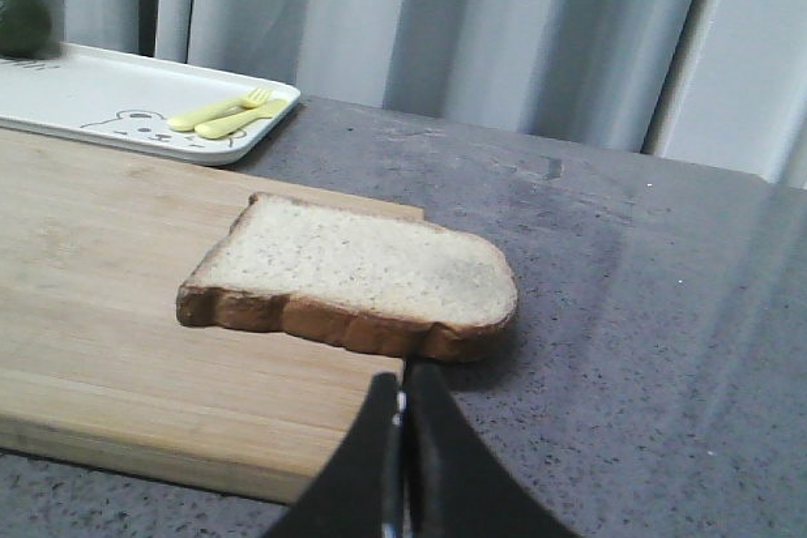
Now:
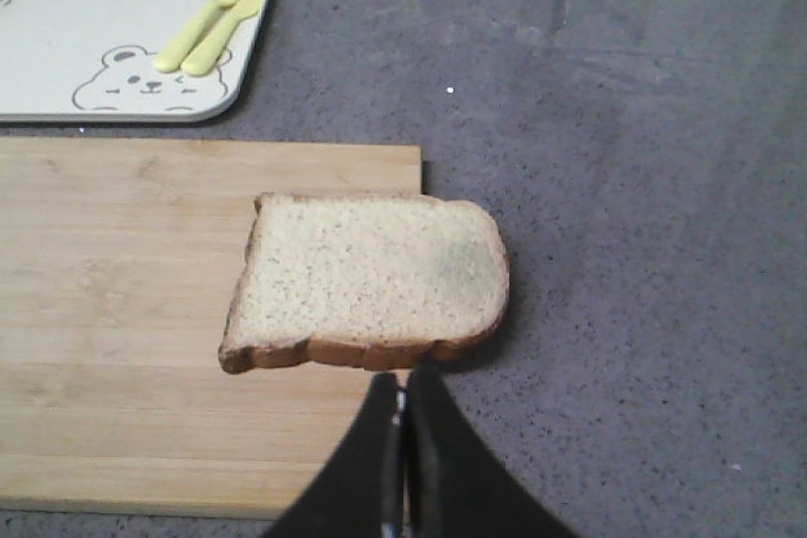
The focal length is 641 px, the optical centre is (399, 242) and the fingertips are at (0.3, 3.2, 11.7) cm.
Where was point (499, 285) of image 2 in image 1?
[507, 296]
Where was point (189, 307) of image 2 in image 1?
[152, 269]
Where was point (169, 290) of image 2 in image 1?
[133, 253]
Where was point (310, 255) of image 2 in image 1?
[302, 239]
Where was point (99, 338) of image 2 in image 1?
[37, 273]
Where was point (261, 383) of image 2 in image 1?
[219, 340]
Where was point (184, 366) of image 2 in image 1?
[131, 311]
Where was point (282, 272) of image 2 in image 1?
[269, 245]
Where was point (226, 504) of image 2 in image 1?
[143, 439]
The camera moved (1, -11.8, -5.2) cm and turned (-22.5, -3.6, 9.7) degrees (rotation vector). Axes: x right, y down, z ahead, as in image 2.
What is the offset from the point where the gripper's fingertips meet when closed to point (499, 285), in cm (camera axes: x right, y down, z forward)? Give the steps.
In image 1: (507, 296)
Lens distortion: small
Corrected for the turn = (507, 296) rotated by (22.5, 3.6, -9.7) degrees = (542, 13)
Disparity in y = 13 - 285 = -272 px
Pixels from centre = 13 - 242 = -229 px
Depth = (focal length * move down - pixels from centre * move ahead) / disparity = (641 * (-11.8) - (-229) * (-5.2)) / (-272) = (-7563.8 - 1190.8) / (-272) = -8754.6 / (-272) = 32.2 cm
Right of the camera = (x - centre x) * depth / focal length = (499 - 399) * 32.2 / 641 = 5.0 cm
Down from the camera = (y - centre y) * depth / focal length = (285 - 242) * 32.2 / 641 = 2.2 cm
From the fingertips = (right, down, depth) - fingertips = (5.0, 2.2, 32.2) - (0.3, 3.2, 11.7) = (4.7, -1.0, 20.5) cm
Is that point where the fingertips would close? no
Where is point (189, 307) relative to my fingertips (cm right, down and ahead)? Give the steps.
In image 1: (152, 269)
Lens distortion: small
Corrected for the turn = (152, 269) rotated by (22.5, 3.6, -9.7) degrees = (173, 52)
Disparity in y = 52 - 307 = -255 px
Pixels from centre = 52 - 242 = -190 px
Depth = (focal length * move down - pixels from centre * move ahead) / disparity = (641 * (-11.8) - (-190) * (-5.2)) / (-255) = (-7563.8 - 988) / (-255) = -8551.8 / (-255) = 33.5 cm
Right of the camera = (x - centre x) * depth / focal length = (189 - 399) * 33.5 / 641 = -11.0 cm
Down from the camera = (y - centre y) * depth / focal length = (307 - 242) * 33.5 / 641 = 3.4 cm
From the fingertips = (right, down, depth) - fingertips = (-11.0, 3.4, 33.5) - (0.3, 3.2, 11.7) = (-11.3, 0.2, 21.8) cm
Is that point where the fingertips would close? no
